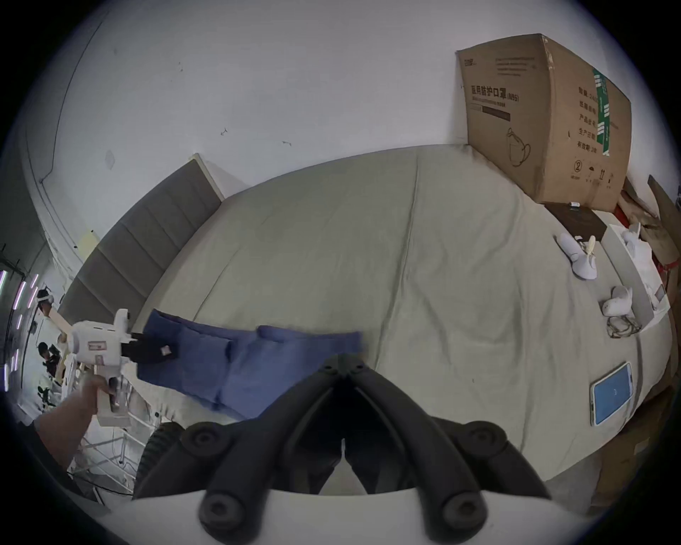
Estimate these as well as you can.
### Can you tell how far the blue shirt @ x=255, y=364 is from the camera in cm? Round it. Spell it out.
thirty centimetres

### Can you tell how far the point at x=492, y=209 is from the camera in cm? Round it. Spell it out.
thirty-nine centimetres

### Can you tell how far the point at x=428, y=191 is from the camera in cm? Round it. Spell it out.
fifty-one centimetres

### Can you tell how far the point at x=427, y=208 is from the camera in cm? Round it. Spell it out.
forty-six centimetres

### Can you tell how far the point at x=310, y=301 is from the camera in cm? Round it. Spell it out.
thirty-seven centimetres

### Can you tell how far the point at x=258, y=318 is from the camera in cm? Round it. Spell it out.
thirty-eight centimetres

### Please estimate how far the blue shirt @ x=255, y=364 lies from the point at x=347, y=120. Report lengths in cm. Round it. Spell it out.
one hundred three centimetres

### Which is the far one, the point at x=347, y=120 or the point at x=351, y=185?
the point at x=347, y=120

